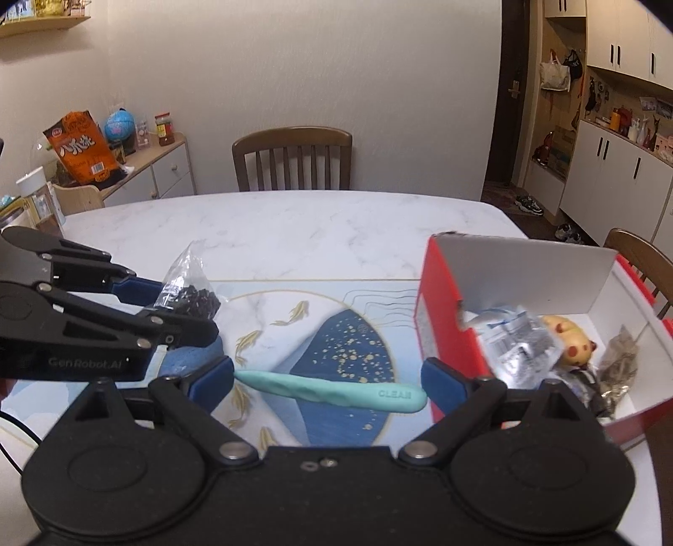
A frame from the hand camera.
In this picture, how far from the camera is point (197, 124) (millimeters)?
Roughly 1084 millimeters.

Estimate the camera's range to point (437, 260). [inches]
Approximately 10.4 inches.

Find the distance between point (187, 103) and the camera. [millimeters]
Somewhere near 1020 millimeters.

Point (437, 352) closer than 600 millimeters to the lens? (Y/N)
Y.

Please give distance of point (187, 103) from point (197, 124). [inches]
The distance is about 4.2 inches.

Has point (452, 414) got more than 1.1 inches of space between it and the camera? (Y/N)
Y.

